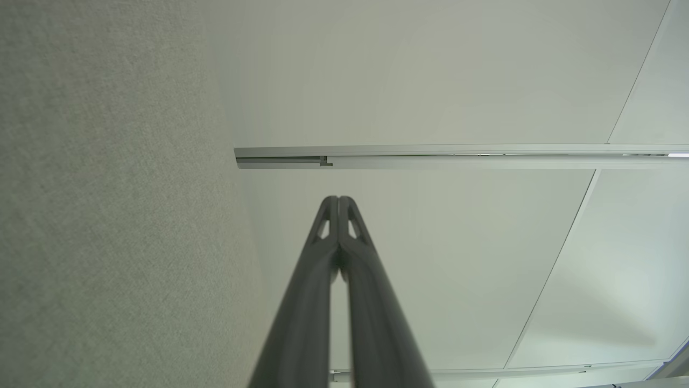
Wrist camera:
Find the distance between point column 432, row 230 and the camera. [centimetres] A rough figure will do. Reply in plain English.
Point column 432, row 230 appears at a camera distance of 81 cm.
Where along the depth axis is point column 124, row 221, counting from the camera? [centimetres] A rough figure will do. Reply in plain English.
The estimated depth of point column 124, row 221 from the camera is 18 cm.
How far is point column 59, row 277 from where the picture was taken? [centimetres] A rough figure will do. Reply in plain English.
The range from the camera to point column 59, row 277 is 14 cm.
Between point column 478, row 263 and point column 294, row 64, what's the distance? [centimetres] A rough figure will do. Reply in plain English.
The segment joining point column 478, row 263 and point column 294, row 64 has a length of 82 cm.
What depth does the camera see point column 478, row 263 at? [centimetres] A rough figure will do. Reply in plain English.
The depth at point column 478, row 263 is 86 cm.
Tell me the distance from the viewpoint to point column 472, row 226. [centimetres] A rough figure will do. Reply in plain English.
Point column 472, row 226 appears at a camera distance of 80 cm.
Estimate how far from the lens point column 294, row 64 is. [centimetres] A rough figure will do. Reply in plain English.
In camera coordinates, point column 294, row 64 has a depth of 60 cm.
